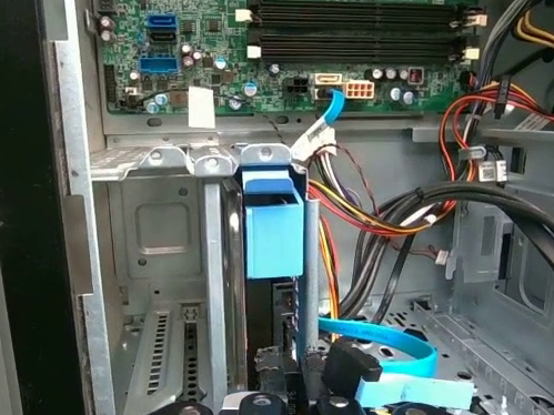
Could you estimate how far the motherboard at (326, 39) is from the camera, in m? Answer in JSON.
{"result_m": 0.284}
Give me the depth of the spot at pixel (21, 289). Report lengths in m. Answer in JSON.
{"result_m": 0.129}
What's the as-the-crow-flies distance from the motherboard at (326, 39) to the disk at (271, 228), in m? Answer in JSON.
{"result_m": 0.175}
Between the spot at pixel (36, 181) and the spot at pixel (252, 331), which is at greater depth? Answer in JSON.
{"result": "spot at pixel (252, 331)"}
Is the spot at pixel (234, 221) further back in the scene than the spot at pixel (547, 97)? Answer in JSON.
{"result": false}
How much farther from the camera is the spot at pixel (111, 92) than the disk at (271, 228), in m? Answer in JSON.
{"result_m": 0.110}
